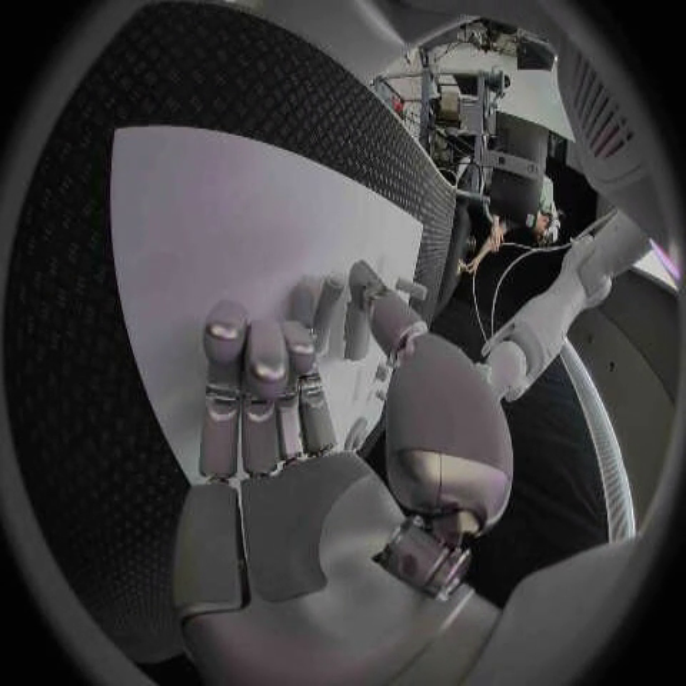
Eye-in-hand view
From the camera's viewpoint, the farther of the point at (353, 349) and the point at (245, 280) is the point at (353, 349).
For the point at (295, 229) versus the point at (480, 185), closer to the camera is the point at (295, 229).
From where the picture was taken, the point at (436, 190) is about 326 millimeters away.
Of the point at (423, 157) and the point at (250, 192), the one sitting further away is the point at (423, 157).
